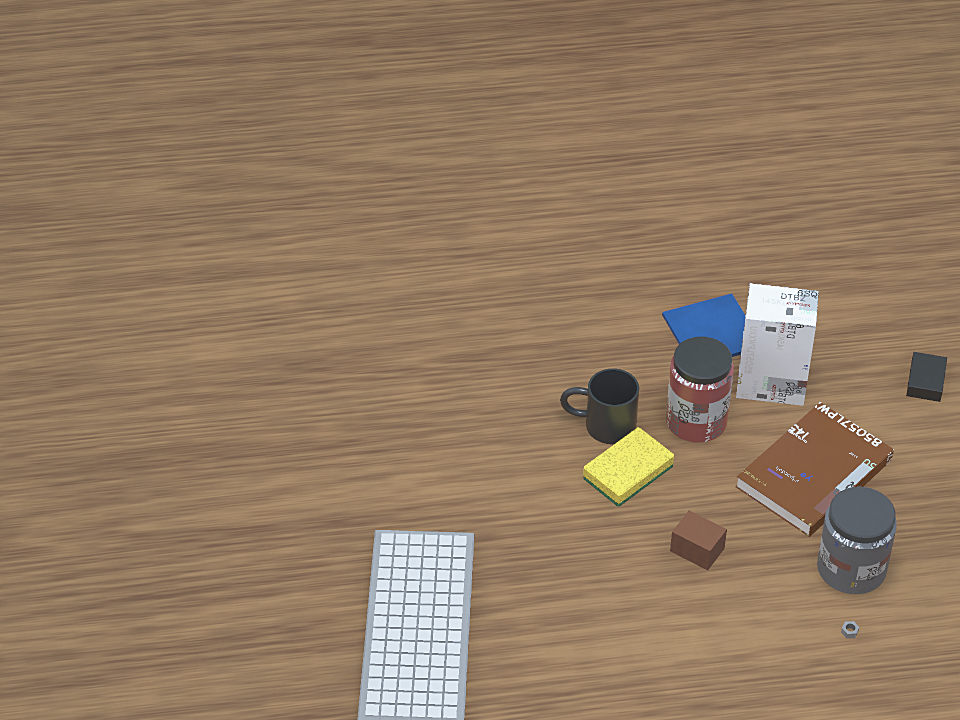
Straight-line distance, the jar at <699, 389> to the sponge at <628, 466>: 14 centimeters.
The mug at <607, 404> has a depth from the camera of 303 centimeters.
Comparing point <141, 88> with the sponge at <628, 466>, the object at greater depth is point <141, 88>.
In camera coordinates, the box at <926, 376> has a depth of 314 centimeters.
